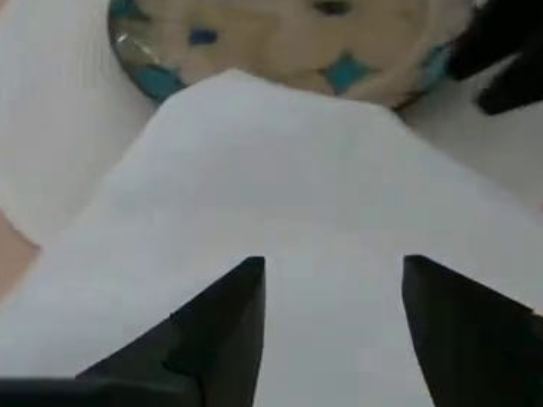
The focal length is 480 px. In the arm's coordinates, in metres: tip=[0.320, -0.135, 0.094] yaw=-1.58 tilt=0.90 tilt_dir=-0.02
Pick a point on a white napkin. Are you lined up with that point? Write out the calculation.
White napkin: at (269, 171)
Spot straight below the gripper: (315, 372)
Offset right in the image ~ -0.022 m
Offset up in the image ~ 0.101 m
Image right, in the arm's axes = (cos(yaw), sin(yaw)) = (cos(-1.58), sin(-1.58)) = (-0.009, -1.000)
Image up, in the arm's axes = (-sin(yaw), cos(yaw)) = (1.000, -0.009)
Move = offset right * image right + offset up * image up = -0.022 * (-0.009, -1.000) + 0.101 * (1.000, -0.009) = (0.101, 0.021) m
Goal = tip + move = (0.320, -0.135) + (0.101, 0.021) = (0.421, -0.114) m
Length of the move = sqrt(0.101**2 + 0.021**2) = 0.103 m
Lined up (within 0.02 m)? 0.103 >= 0.02, so no
